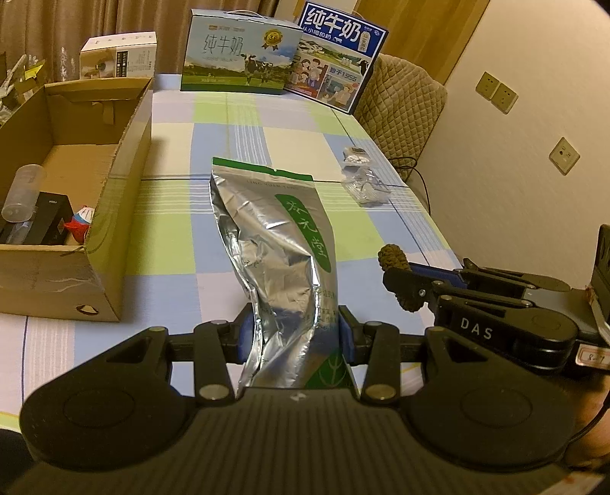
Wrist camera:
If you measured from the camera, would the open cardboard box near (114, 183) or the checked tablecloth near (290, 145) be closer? open cardboard box
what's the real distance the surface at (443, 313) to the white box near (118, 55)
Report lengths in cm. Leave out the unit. 70.5
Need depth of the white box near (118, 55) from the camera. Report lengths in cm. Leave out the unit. 42.3
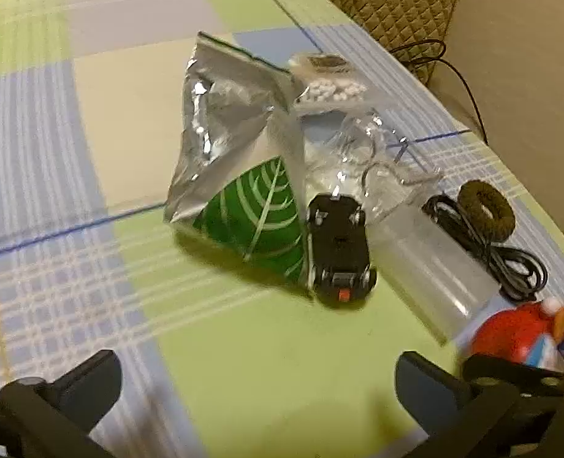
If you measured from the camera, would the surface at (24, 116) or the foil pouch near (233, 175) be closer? foil pouch near (233, 175)
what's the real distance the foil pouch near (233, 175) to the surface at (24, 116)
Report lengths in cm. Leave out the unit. 17.4
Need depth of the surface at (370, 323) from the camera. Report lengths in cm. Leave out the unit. 24.4
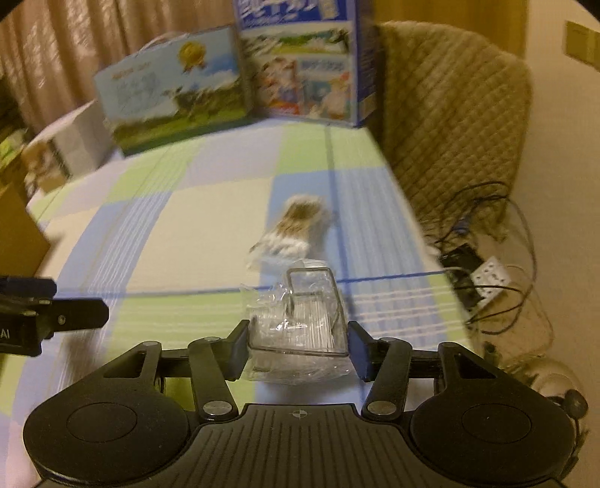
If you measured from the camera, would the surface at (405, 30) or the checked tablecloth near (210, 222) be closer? checked tablecloth near (210, 222)
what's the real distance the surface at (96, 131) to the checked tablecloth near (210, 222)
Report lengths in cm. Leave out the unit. 45.1
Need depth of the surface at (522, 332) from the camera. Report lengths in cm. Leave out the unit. 47.9
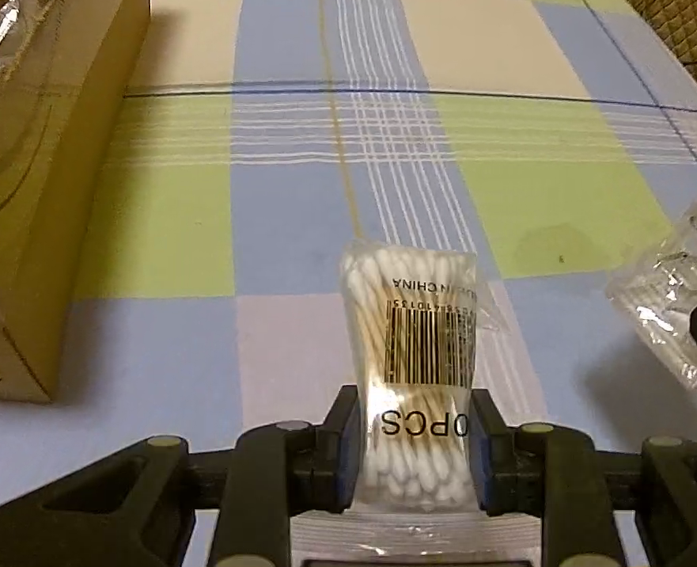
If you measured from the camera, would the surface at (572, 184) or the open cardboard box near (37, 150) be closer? open cardboard box near (37, 150)
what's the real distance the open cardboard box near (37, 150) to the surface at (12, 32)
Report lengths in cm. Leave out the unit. 18.8
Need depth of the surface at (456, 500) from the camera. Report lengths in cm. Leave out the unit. 13.1
